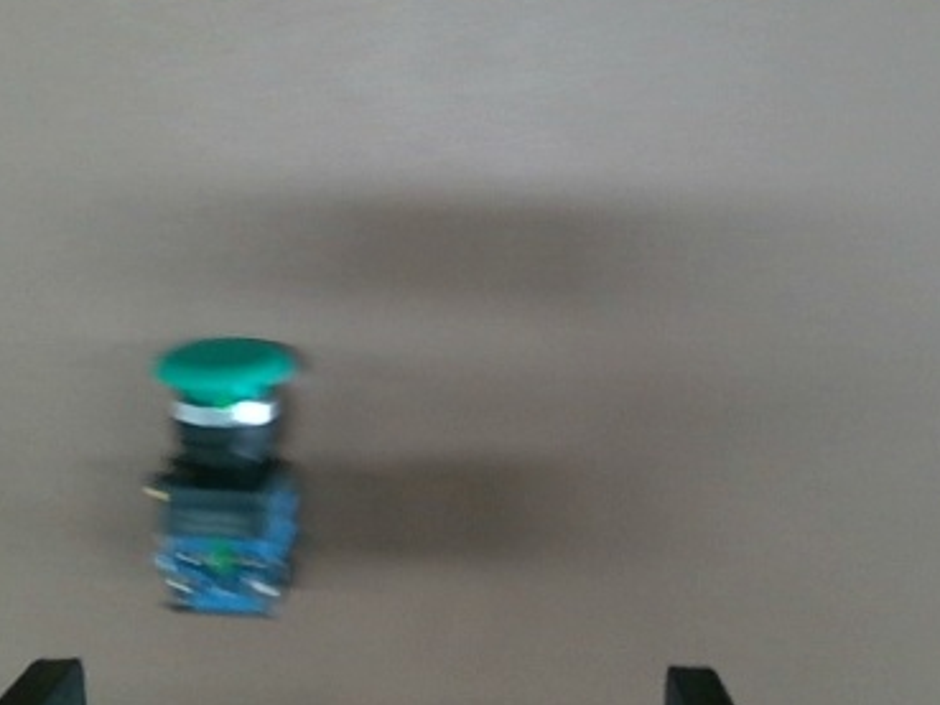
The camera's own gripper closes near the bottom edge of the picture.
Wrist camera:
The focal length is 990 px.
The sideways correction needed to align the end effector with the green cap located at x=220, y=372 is 52 mm to the left.
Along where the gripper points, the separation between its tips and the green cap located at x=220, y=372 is 119 mm.
